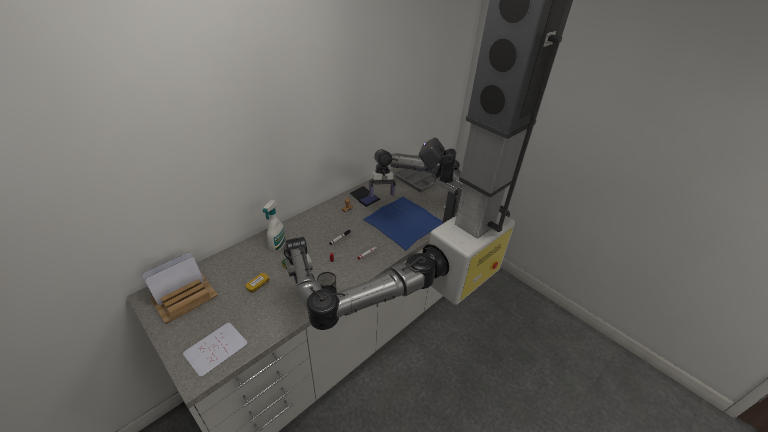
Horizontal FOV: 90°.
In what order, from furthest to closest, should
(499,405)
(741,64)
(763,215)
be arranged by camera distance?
(499,405) > (763,215) > (741,64)

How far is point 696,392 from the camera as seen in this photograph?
2376 millimetres

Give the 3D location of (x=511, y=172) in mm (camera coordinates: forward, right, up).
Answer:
(1266, 417, 142)

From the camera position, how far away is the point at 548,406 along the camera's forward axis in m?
2.282

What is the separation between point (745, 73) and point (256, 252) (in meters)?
2.316

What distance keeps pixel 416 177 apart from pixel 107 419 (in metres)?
2.086

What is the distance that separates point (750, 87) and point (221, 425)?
264.9 centimetres

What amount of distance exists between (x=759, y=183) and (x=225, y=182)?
2420 millimetres

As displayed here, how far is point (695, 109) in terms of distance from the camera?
182.1 cm

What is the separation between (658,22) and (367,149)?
5.048 ft

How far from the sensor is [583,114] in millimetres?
2199

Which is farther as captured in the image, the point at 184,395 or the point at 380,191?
the point at 380,191

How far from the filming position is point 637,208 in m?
2.196

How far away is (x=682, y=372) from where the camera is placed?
2.391 m

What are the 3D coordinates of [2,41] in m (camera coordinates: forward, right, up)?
(1.040, -1.026, 0.469)

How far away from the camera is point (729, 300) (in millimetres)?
2048

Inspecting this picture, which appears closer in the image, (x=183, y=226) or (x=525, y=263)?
(x=183, y=226)

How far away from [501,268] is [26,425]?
2.923 meters

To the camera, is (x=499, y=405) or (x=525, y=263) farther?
(x=525, y=263)

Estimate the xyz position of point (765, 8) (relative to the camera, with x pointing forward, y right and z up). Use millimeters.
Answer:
(1530, 1510, 821)

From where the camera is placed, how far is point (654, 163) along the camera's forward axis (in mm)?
2039

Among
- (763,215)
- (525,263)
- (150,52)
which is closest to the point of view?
(150,52)

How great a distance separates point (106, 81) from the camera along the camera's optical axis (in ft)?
4.076
